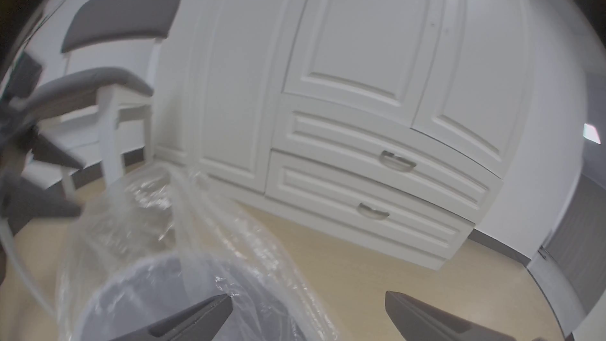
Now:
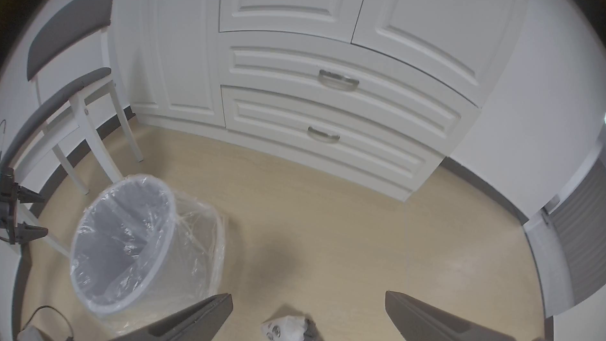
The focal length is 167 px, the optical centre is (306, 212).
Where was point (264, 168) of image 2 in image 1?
[307, 242]
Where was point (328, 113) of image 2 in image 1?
[381, 191]
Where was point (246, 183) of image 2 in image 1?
[292, 258]
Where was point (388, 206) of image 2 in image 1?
[427, 277]
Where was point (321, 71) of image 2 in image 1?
[383, 152]
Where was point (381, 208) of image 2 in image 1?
[422, 280]
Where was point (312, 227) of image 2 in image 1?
[372, 307]
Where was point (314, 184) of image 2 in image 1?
[360, 260]
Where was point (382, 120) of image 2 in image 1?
[430, 198]
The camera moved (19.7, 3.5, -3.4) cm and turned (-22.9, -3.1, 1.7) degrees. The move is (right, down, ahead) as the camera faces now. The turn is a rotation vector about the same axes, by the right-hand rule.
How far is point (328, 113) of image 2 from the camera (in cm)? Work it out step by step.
In image 1: (381, 191)
Lens distortion: too large to triangulate
Depth by eye ≈ 46.0 cm
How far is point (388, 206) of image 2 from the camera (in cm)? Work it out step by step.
In image 1: (427, 277)
Lens distortion: too large to triangulate
Depth by eye ≈ 61.6 cm
